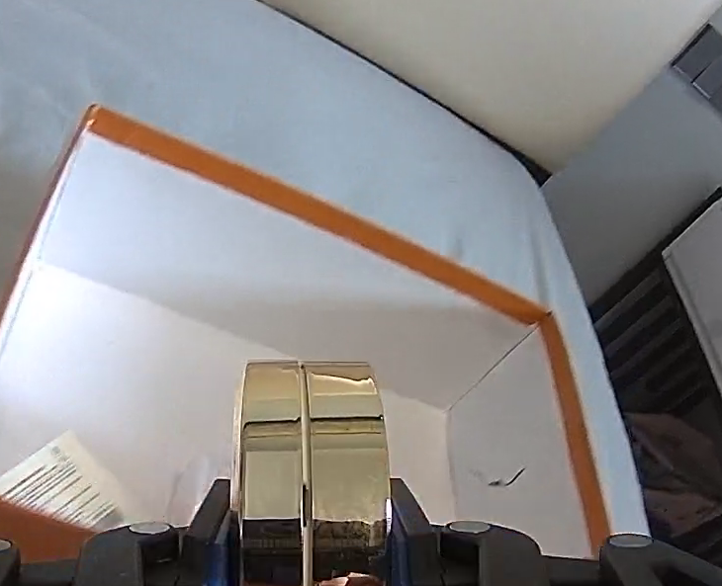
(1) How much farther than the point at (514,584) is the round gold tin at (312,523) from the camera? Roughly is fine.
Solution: Roughly 3 cm
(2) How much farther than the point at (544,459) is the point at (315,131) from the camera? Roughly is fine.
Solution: Roughly 26 cm
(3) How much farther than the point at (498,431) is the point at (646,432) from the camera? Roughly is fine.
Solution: Roughly 79 cm
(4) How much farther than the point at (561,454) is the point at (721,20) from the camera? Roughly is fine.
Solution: Roughly 50 cm
